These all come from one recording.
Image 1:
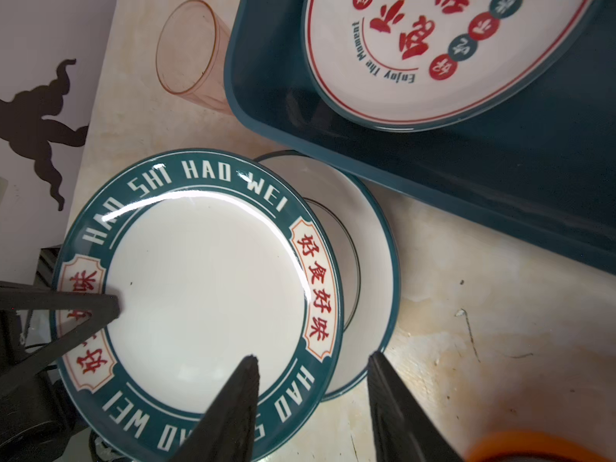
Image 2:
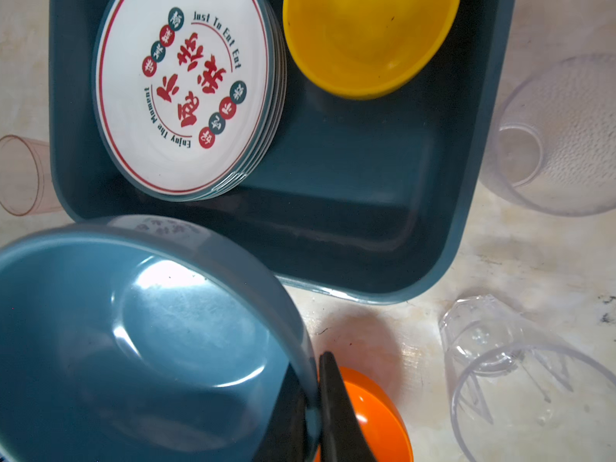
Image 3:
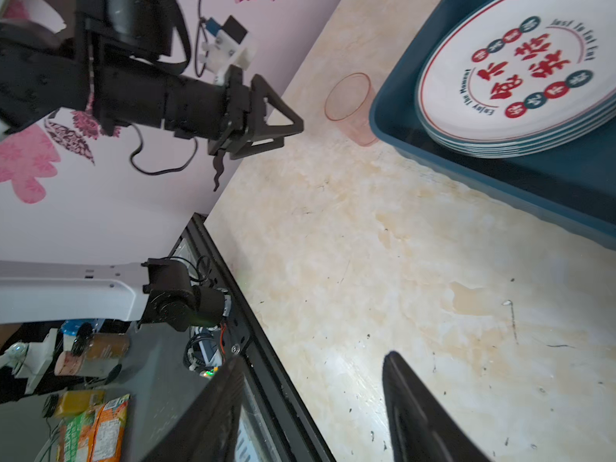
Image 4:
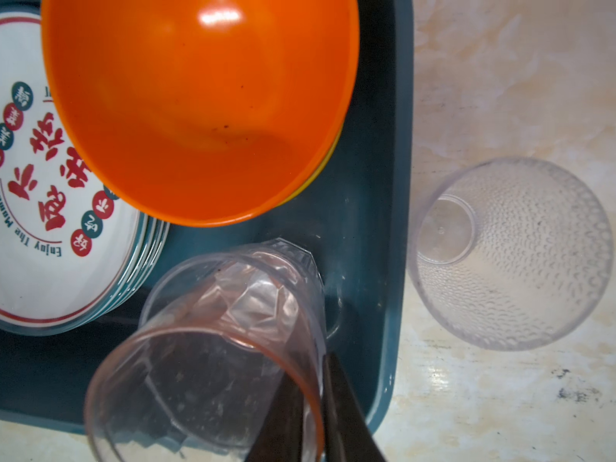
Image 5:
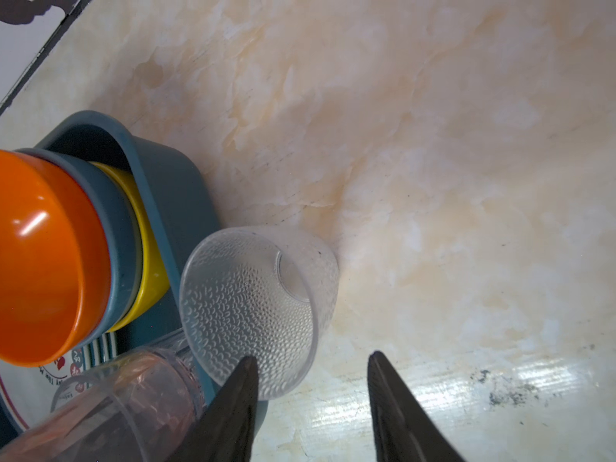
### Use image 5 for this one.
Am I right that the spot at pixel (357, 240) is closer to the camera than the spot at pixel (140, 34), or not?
Yes.

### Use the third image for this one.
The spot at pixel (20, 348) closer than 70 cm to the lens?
No.

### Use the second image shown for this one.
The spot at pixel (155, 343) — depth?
Approximately 12.3 cm.

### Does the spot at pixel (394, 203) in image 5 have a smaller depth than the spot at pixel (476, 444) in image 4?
Yes.

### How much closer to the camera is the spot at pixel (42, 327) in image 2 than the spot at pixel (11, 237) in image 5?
6.2 cm.

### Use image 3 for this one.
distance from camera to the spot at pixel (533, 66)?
Approximately 25.9 cm.

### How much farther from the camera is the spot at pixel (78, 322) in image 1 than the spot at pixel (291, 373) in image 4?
10.9 cm.

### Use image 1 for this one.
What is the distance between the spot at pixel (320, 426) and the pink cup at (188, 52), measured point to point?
Approximately 32.5 cm.

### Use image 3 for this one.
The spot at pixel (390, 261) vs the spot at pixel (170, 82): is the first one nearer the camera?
No.

